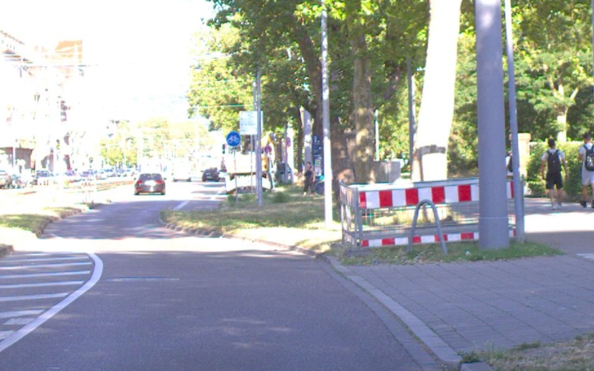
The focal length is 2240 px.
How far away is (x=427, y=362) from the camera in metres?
15.6

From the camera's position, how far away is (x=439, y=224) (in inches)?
1452

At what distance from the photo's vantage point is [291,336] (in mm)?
18126

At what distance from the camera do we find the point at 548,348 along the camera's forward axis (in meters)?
15.9

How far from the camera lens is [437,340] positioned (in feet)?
58.5

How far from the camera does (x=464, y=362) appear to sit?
1571 centimetres

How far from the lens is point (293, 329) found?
62.6 ft

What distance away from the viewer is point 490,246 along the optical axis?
31.9 m
